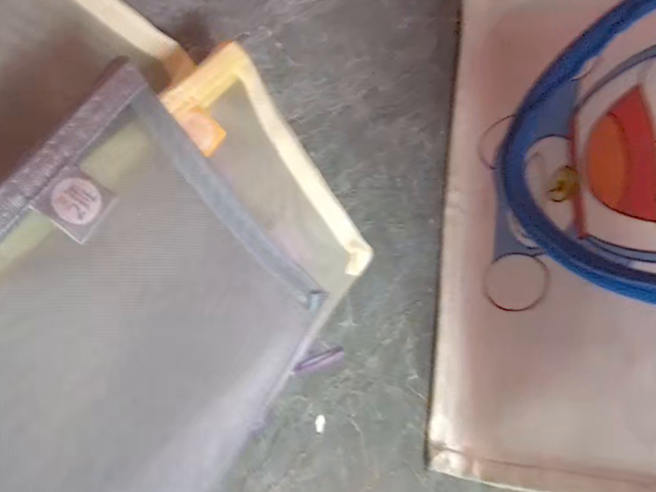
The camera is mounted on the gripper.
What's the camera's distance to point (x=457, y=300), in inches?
15.2 in.
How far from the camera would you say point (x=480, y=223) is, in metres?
0.398 m.
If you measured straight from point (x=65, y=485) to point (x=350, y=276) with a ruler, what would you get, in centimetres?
15.0 cm.
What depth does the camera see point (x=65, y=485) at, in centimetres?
18.2 cm.
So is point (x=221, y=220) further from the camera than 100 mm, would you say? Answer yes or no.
Yes.
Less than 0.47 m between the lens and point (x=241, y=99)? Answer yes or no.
Yes.
